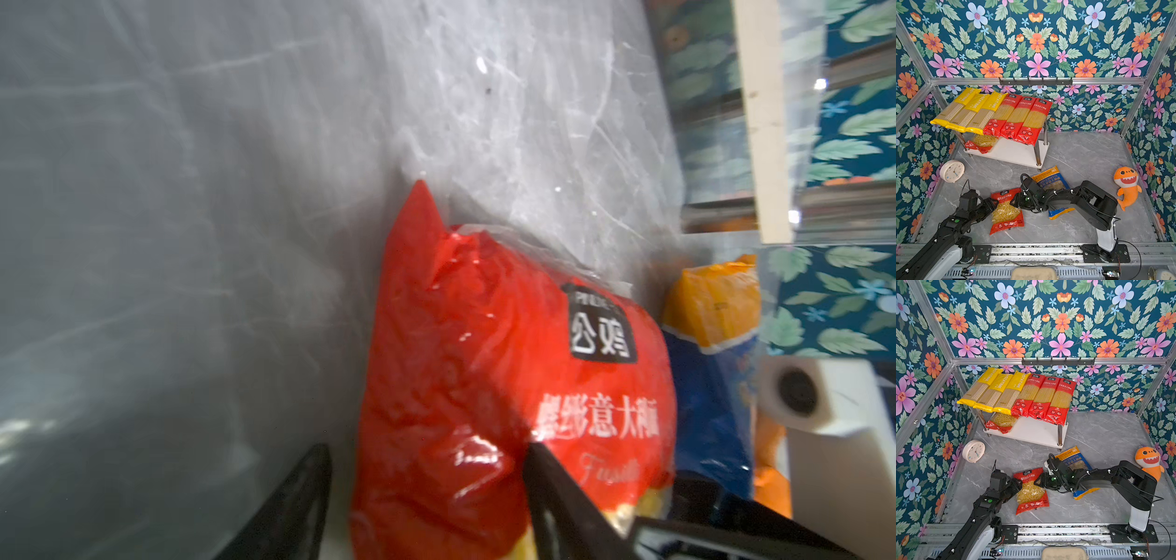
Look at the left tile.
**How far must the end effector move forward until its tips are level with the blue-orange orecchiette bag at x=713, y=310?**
~12.3 centimetres

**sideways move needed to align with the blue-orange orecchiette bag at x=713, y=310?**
right: 20.1 centimetres

